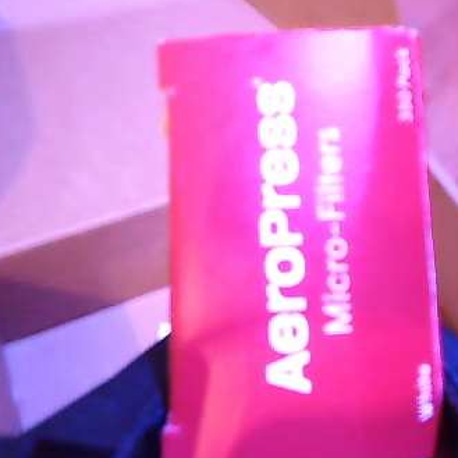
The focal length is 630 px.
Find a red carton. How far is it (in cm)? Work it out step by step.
Location: (306, 375)
Opposite edges: (171, 264), (431, 255)
Size in pixels = sqrt((431 - 171)^2 + (264 - 255)^2) = 260 px
Actual size: about 3.4 cm
Distance from the camera = focal length * actual size / size in pixels = 630 * 3.4 / 260 = 8.2 cm
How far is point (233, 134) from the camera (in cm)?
8.2
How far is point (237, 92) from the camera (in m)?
0.083
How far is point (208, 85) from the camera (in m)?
0.083
